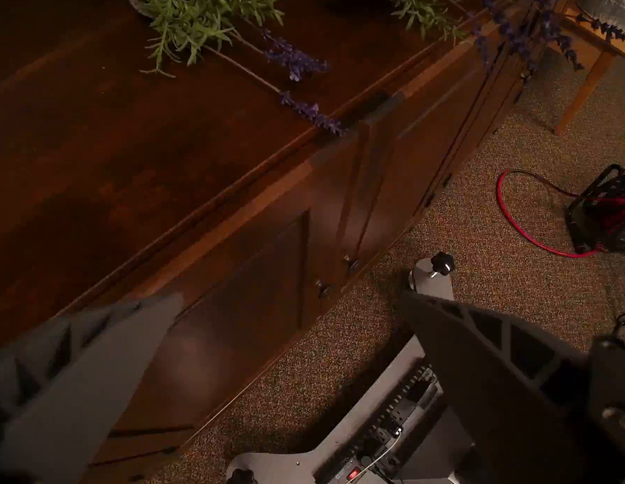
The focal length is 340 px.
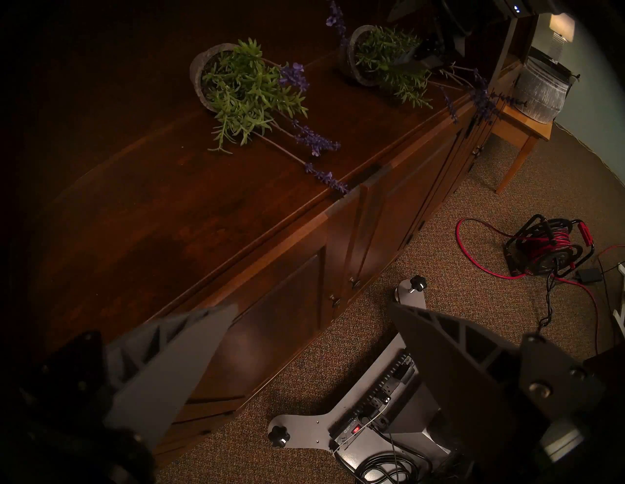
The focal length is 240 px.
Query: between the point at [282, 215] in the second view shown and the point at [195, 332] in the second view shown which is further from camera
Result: Looks like the point at [282, 215] in the second view shown.
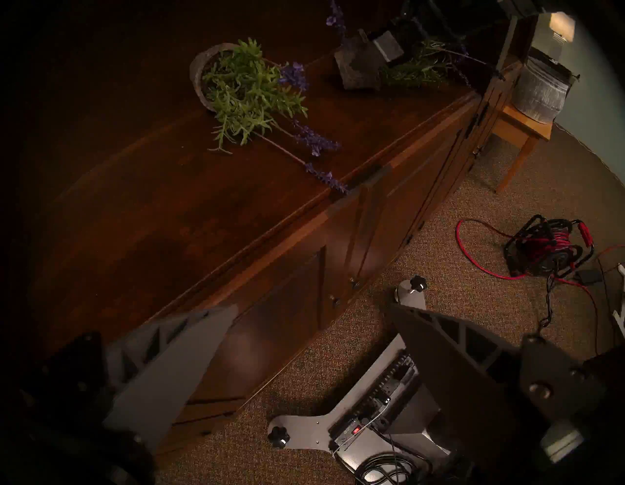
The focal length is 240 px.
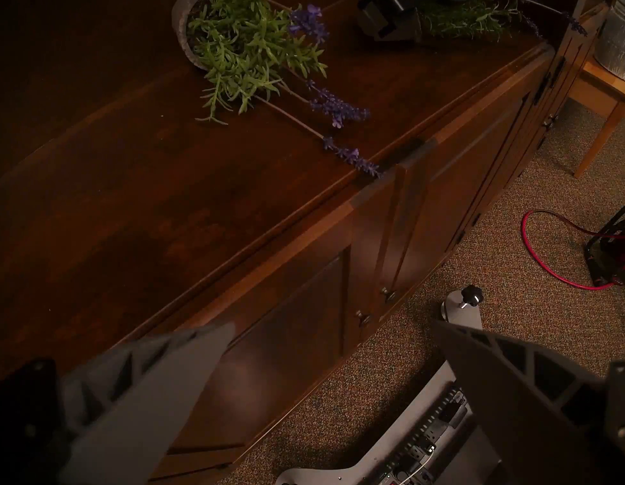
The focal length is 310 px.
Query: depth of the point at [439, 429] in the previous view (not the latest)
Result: 523 mm.
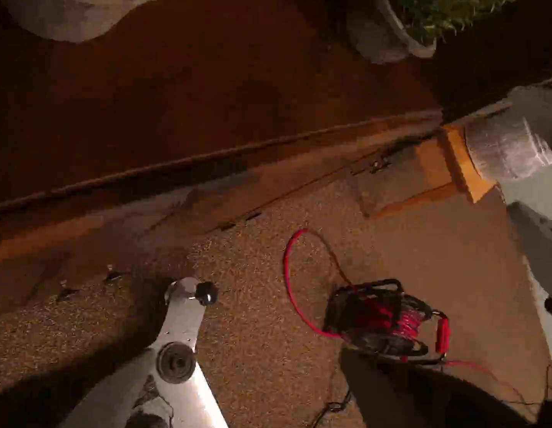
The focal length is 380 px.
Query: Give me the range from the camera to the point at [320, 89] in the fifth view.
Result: Roughly 326 mm from the viewpoint.
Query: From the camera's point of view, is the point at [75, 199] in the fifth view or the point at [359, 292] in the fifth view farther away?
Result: The point at [359, 292] in the fifth view, I'd say.
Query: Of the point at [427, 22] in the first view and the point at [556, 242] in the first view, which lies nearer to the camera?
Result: The point at [427, 22] in the first view is nearer.
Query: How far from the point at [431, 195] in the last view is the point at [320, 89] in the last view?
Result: Straight line: 1231 mm.
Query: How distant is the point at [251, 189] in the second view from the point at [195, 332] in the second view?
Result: ~202 mm
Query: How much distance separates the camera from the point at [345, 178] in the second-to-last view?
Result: Its depth is about 259 mm.
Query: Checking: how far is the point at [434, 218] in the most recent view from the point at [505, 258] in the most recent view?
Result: Somewhere around 1028 mm.
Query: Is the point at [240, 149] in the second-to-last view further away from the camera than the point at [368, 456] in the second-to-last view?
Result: no
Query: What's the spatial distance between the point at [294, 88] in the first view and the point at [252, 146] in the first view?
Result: My estimate is 73 mm.
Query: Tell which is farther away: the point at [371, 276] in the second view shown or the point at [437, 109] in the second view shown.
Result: My answer is the point at [371, 276] in the second view shown.
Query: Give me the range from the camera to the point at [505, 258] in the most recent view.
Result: 2634 mm.
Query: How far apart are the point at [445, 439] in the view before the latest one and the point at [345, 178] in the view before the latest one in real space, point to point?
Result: About 714 mm.
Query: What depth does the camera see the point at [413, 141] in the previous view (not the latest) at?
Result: 287 mm.
